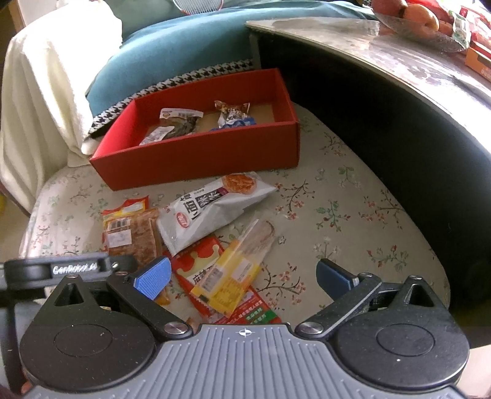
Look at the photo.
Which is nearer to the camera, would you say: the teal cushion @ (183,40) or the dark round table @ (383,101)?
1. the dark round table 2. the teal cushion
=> 1
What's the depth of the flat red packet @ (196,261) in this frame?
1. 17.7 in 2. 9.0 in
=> 2
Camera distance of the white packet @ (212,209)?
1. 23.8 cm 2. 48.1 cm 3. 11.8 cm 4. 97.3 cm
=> 1
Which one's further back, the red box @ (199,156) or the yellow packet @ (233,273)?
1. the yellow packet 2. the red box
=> 2
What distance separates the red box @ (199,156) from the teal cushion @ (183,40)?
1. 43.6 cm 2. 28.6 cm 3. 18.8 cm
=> 2
